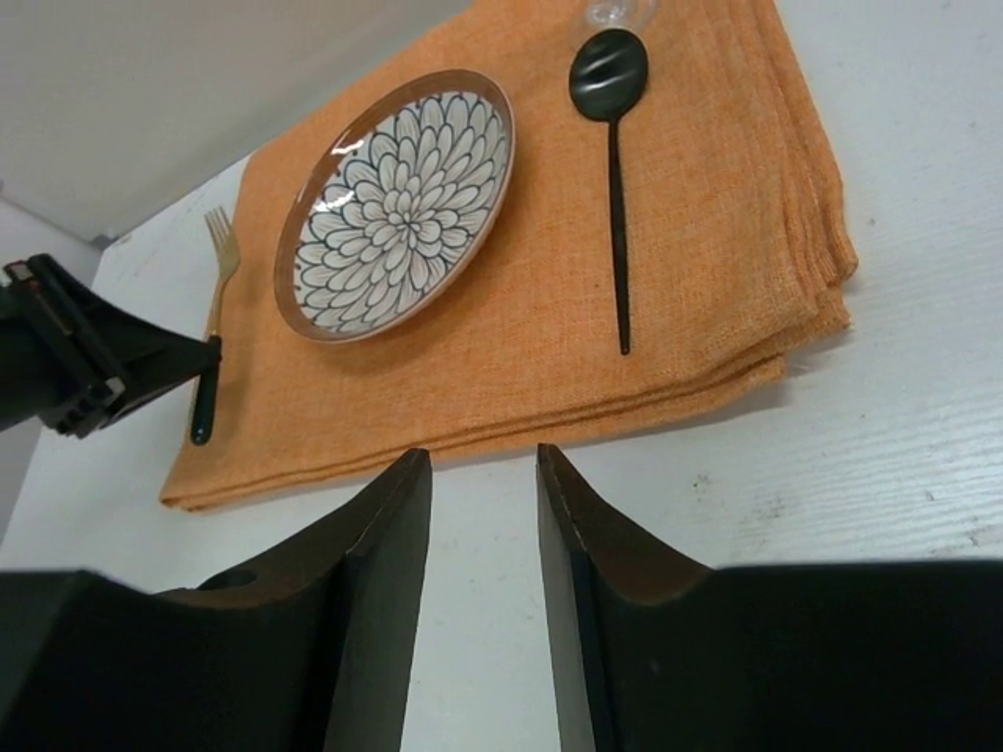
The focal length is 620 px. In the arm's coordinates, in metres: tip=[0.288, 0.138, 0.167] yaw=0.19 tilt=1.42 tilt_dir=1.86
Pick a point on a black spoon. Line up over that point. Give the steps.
Black spoon: pixel (611, 63)
Where the gripper would land: (688, 571)
Error right in the picture ≈ 0.013 m (measured parallel to the ground, though from here the point appears left of the landing spot)
Error up in the picture ≈ 0.276 m
Picture right, in the arm's axes = (cos(yaw), sin(yaw)) = (cos(0.19), sin(0.19)) = (0.982, 0.189)
Picture up, in the arm's axes = (-sin(yaw), cos(yaw)) = (-0.189, 0.982)
Move = error right * picture right + error up * picture up = 0.013 * (0.982, 0.189) + 0.276 * (-0.189, 0.982) = (-0.039, 0.273) m
Goal = tip + move = (0.288, 0.138) + (-0.039, 0.273) = (0.249, 0.411) m
Length of the move = sqrt((-0.039)^2 + 0.273^2) = 0.276 m
Already lined up (within 0.02 m)? 0.276 >= 0.02, so no
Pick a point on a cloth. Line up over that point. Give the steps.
Cloth: pixel (510, 364)
Where the gripper would land: (688, 571)
Error right in the picture ≈ -0.069 m
Error up in the picture ≈ 0.110 m
Picture right, in the arm's axes = (cos(yaw), sin(yaw)) = (cos(0.19), sin(0.19)) = (0.982, 0.189)
Picture up, in the arm's axes = (-sin(yaw), cos(yaw)) = (-0.189, 0.982)
Move = error right * picture right + error up * picture up = -0.069 * (0.982, 0.189) + 0.110 * (-0.189, 0.982) = (-0.089, 0.095) m
Goal = tip + move = (0.288, 0.138) + (-0.089, 0.095) = (0.199, 0.233) m
Length of the move = sqrt((-0.089)^2 + 0.095^2) = 0.130 m
Already lined up (within 0.02 m)? 0.130 >= 0.02, so no
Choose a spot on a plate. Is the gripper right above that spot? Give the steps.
Plate: pixel (395, 210)
Where the gripper would land: (688, 571)
Error right in the picture ≈ -0.158 m
Error up in the picture ≈ 0.264 m
Picture right, in the arm's axes = (cos(yaw), sin(yaw)) = (cos(0.19), sin(0.19)) = (0.982, 0.189)
Picture up, in the arm's axes = (-sin(yaw), cos(yaw)) = (-0.189, 0.982)
Move = error right * picture right + error up * picture up = -0.158 * (0.982, 0.189) + 0.264 * (-0.189, 0.982) = (-0.205, 0.229) m
Goal = tip + move = (0.288, 0.138) + (-0.205, 0.229) = (0.083, 0.367) m
Length of the move = sqrt((-0.205)^2 + 0.229^2) = 0.307 m
Lined up (within 0.02 m)? 0.307 >= 0.02, so no
